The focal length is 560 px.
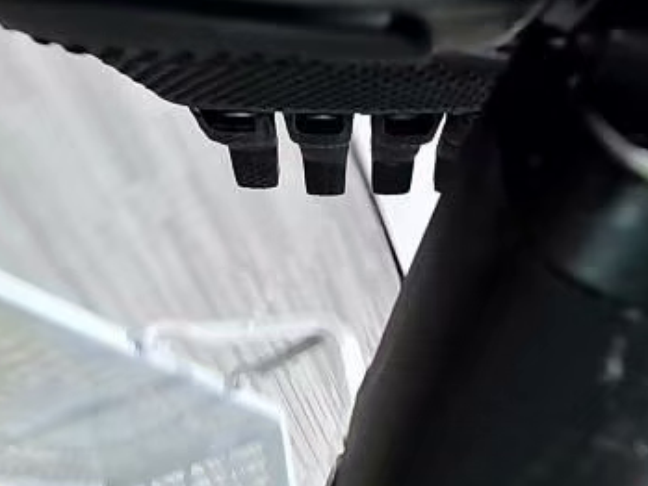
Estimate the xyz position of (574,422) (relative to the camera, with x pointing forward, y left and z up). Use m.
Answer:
(0.058, -0.027, -0.019)

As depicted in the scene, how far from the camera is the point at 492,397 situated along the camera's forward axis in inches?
2.32

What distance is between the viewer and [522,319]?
2.16 inches

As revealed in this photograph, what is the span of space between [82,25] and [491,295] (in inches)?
1.91

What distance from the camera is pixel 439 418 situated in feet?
0.207

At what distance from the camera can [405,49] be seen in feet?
0.181

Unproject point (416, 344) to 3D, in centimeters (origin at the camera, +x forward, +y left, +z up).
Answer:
(6.5, -1.1, -1.2)

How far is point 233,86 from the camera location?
0.262 ft

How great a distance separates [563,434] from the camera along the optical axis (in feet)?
0.192

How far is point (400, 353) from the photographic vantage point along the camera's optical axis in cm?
6.8

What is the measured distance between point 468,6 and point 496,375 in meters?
0.036

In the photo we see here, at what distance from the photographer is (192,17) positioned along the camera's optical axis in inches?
2.11

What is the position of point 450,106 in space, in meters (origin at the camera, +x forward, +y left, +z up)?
(0.082, -0.019, 0.020)

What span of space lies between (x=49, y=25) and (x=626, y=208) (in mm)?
57

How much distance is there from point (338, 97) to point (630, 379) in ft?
0.172

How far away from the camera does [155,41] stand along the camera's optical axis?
5.9cm

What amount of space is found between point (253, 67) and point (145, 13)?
0.78 inches
